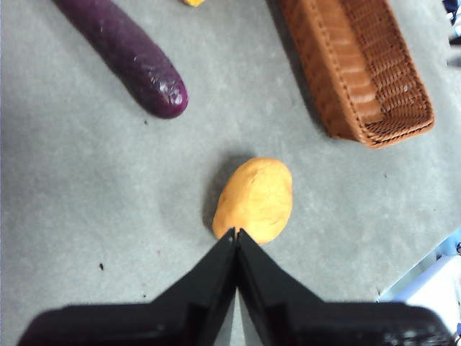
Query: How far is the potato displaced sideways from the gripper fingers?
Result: 16 mm right
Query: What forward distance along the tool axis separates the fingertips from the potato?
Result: 122 mm
